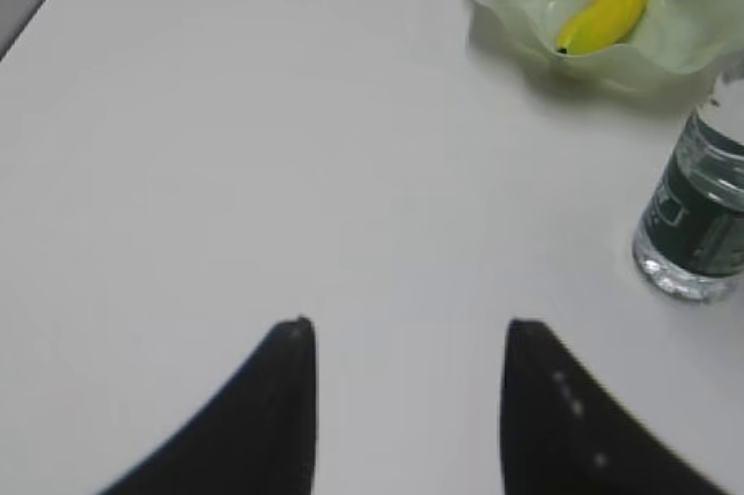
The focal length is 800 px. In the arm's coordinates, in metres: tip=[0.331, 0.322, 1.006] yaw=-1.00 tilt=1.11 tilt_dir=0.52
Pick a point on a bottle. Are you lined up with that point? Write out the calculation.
Bottle: at (733, 176)
Where the gripper would land if it went straight down: below the image
Error right in the image ~ 0.169 m
Error up in the image ~ 0.186 m
Image right, in the arm's axes = (cos(yaw), sin(yaw)) = (cos(-1.00), sin(-1.00)) = (0.540, -0.841)
Image up, in the arm's axes = (-sin(yaw), cos(yaw)) = (0.841, 0.540)
Move = error right * image right + error up * image up = 0.169 * (0.540, -0.841) + 0.186 * (0.841, 0.540) = (0.248, -0.042) m
Goal = tip + move = (0.331, 0.322) + (0.248, -0.042) = (0.579, 0.280) m
Distance to move = sqrt(0.248**2 + (-0.042)**2) = 0.252 m
Lined up (within 0.02 m)? 0.252 >= 0.02, so no
